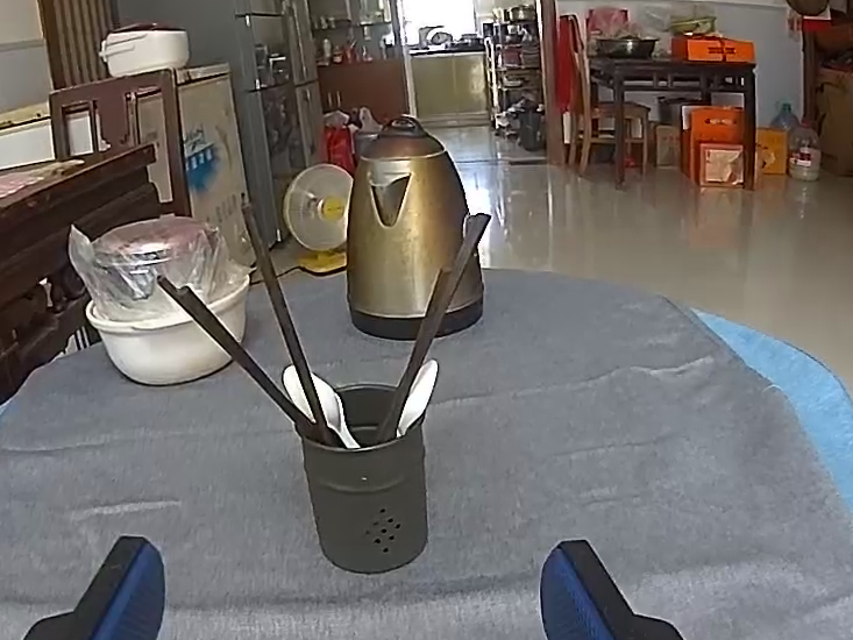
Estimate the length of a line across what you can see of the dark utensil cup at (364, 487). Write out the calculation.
True size ≈ 12.5 cm
Edge pixels: (359, 385), (370, 573)
Size in the image = √((370 − 359)² + (573 − 385)²) = 188 px
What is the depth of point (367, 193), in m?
0.753
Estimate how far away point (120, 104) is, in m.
1.765
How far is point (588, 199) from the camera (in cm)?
363.3
